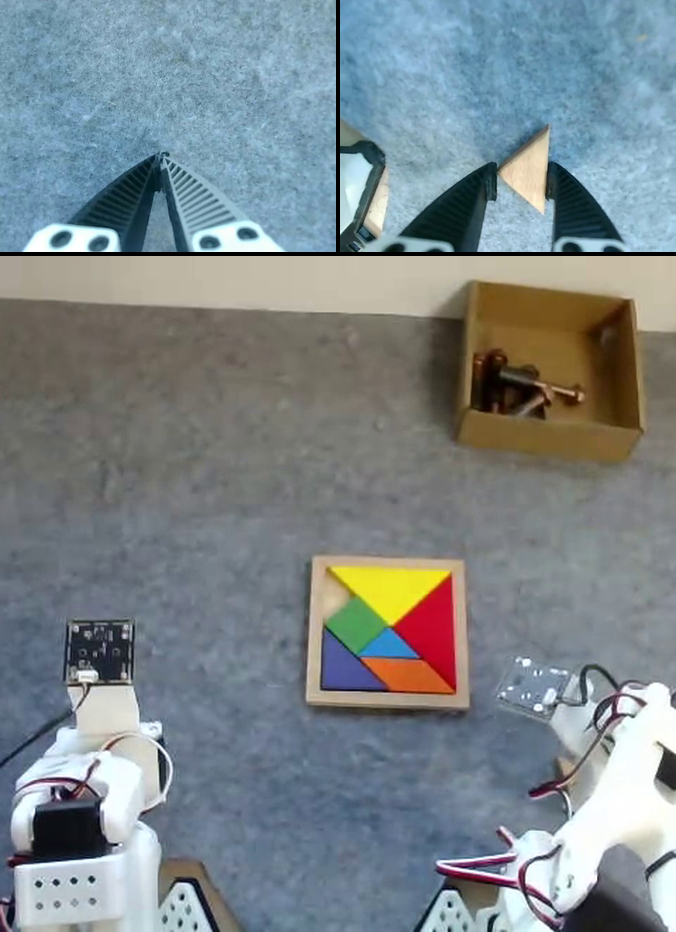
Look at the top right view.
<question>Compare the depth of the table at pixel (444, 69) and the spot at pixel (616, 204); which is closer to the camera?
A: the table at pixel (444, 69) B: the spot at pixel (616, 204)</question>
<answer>A</answer>
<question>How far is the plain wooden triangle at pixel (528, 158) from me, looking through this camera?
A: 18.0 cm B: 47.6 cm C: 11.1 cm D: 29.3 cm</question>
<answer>C</answer>
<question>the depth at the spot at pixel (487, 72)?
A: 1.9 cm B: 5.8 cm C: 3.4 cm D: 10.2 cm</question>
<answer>D</answer>
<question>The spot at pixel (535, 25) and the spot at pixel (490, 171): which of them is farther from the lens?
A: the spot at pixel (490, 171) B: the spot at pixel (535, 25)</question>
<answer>A</answer>
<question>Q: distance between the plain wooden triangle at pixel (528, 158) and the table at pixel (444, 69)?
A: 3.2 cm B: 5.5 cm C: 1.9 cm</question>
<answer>B</answer>
